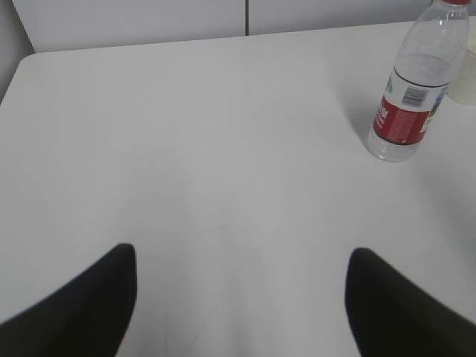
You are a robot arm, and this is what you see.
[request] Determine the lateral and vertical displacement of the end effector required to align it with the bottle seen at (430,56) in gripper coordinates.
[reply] right: 186 mm, then up: 43 mm
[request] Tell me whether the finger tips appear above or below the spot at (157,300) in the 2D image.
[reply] above
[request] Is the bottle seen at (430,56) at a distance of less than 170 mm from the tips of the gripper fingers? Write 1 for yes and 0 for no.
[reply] 0
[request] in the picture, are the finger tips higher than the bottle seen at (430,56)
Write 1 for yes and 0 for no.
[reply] 0
